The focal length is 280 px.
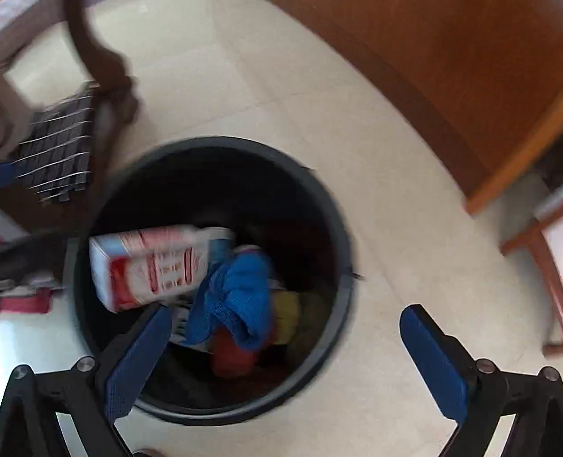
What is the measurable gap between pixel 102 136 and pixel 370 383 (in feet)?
2.212

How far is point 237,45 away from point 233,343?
2.796 feet

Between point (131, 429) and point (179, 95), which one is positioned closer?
point (131, 429)

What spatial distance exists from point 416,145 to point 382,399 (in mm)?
535

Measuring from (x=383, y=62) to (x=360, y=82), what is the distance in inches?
4.33

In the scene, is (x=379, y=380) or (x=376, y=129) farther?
(x=376, y=129)

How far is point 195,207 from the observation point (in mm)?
332

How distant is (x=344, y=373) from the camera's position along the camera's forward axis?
1.237ft

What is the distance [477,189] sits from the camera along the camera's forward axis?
454 mm

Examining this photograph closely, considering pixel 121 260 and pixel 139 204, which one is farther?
pixel 139 204

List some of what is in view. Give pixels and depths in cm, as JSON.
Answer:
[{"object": "blue cloth", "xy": [237, 298], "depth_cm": 25.8}]

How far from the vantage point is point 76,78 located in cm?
73.7

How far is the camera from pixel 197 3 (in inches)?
37.78

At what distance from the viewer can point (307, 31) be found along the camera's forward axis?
78.2 centimetres

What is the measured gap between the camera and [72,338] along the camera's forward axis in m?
0.380

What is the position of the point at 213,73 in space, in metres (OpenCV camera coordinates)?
(-0.193, -0.434, 0.665)

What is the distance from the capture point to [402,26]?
0.425 meters

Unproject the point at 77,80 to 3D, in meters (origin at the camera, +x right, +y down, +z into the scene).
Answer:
(-0.800, -0.578, 0.729)
